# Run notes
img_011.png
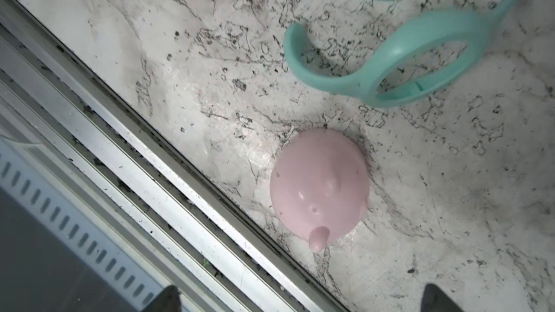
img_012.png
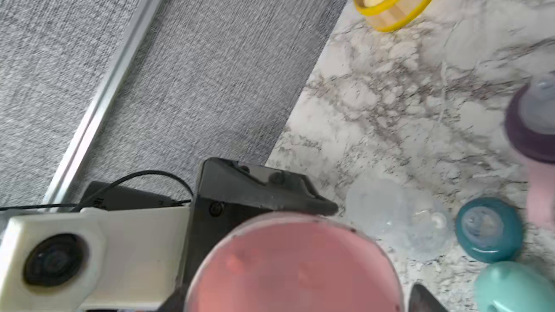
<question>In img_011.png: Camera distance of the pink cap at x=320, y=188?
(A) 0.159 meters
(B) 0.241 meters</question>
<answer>(A)</answer>
